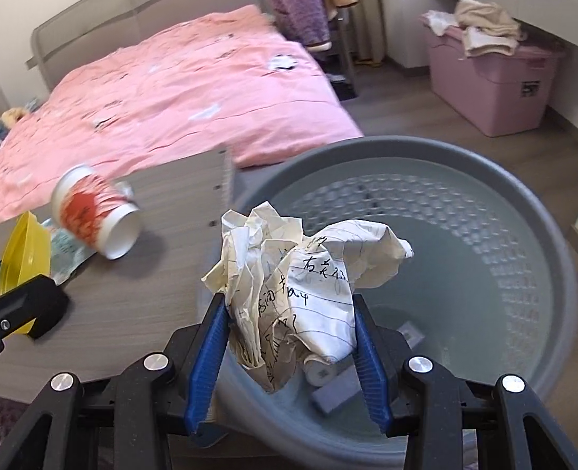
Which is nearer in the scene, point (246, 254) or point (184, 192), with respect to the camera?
point (246, 254)

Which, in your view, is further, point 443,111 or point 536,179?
point 443,111

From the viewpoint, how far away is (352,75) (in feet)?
5.474

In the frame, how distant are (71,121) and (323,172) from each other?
1198 millimetres

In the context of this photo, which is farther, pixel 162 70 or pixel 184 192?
pixel 162 70

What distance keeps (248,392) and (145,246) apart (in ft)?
0.636

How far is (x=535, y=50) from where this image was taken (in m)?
0.879

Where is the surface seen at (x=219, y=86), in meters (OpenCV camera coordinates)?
(-0.182, -0.387, 0.774)

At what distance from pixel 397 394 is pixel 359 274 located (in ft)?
0.209

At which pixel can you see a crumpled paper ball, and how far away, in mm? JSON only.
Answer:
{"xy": [299, 284], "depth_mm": 103}

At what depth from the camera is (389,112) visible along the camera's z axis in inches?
60.69

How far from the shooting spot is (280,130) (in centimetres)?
56.1

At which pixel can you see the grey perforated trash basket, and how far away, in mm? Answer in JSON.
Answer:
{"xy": [526, 247], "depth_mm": 205}

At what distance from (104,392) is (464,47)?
1.495 m

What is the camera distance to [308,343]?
0.092 meters

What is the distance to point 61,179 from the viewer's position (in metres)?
0.248

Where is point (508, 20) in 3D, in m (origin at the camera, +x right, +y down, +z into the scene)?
(0.916, -0.874, 0.885)

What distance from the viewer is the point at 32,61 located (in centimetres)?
180.0

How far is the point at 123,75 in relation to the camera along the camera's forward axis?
4.453ft
